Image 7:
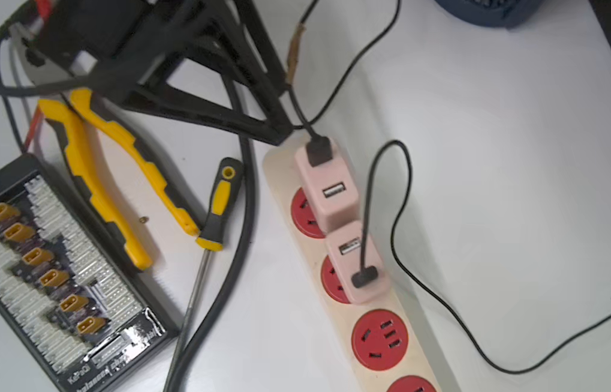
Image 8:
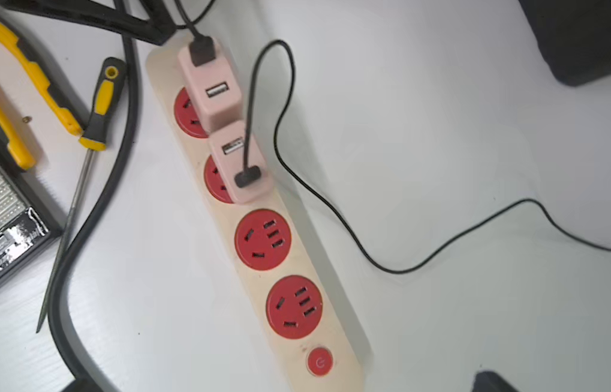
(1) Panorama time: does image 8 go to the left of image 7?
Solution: no
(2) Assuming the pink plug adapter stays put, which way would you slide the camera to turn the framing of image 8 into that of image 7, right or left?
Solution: left
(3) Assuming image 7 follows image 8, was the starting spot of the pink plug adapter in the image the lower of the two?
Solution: no
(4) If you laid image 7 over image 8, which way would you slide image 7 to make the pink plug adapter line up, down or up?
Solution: up
